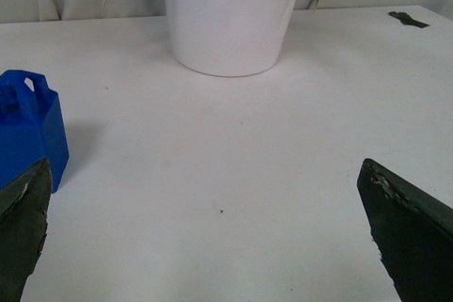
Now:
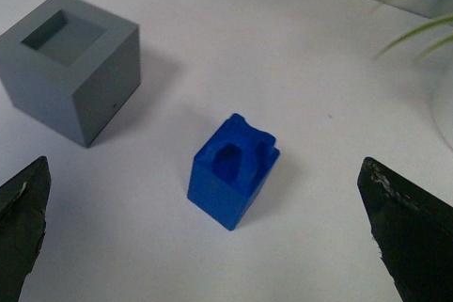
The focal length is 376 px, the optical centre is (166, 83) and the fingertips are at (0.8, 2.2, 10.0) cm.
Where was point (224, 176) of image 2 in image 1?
[12, 122]
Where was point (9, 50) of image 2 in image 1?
out of view
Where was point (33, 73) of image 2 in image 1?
out of view
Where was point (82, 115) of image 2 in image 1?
out of view
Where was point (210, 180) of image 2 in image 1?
[2, 136]
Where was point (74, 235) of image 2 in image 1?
out of view
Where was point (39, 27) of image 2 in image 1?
out of view
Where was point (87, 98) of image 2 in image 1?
out of view
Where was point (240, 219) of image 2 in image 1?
[60, 178]
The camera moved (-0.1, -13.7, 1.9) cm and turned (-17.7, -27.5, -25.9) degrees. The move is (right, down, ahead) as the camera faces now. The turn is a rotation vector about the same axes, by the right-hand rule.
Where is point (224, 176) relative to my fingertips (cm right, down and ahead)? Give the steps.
Same point in image 1: (12, 122)
Lens distortion: small
Corrected for the turn = (12, 122) rotated by (17.7, 27.5, 25.9) degrees = (219, -21)
Parallax in y = -21 - 176 = -197 px
Pixels from centre = -21 - 83 = -104 px
Depth = (focal length · move down - pixels from centre · move ahead) / parallax = (376 · (-13.7) - (-104) · 1.9) / (-197) = (-5151.2 - (-197.6)) / (-197) = -4953.6 / (-197) = 25.1 cm
Right of the camera = (x - centre x) · depth / focal length = (224 - 166) · 25.1 / 376 = 3.9 cm
Down from the camera = (y - centre y) · depth / focal length = (176 - 83) · 25.1 / 376 = 6.2 cm
Offset = (right, down, depth) - fingertips = (3.9, 6.2, 25.1) - (0.8, 2.2, 10.0) = (3.1, 4.0, 15.1) cm
Between the fingers? no
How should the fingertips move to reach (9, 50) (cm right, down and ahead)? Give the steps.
Same point in image 1: out of view, so can't triangulate
Depth ≈ 29.6 cm
Right of the camera = (x - centre x) · depth / focal length = (9 - 166) · 29.6 / 376 = -12.4 cm
Down from the camera = (y - centre y) · depth / focal length = (50 - 83) · 29.6 / 376 = -2.6 cm
Offset = (right, down, depth) - fingertips = (-12.4, -2.6, 29.6) - (0.8, 2.2, 10.0) = (-13.2, -4.8, 19.6) cm
Between the fingers? no
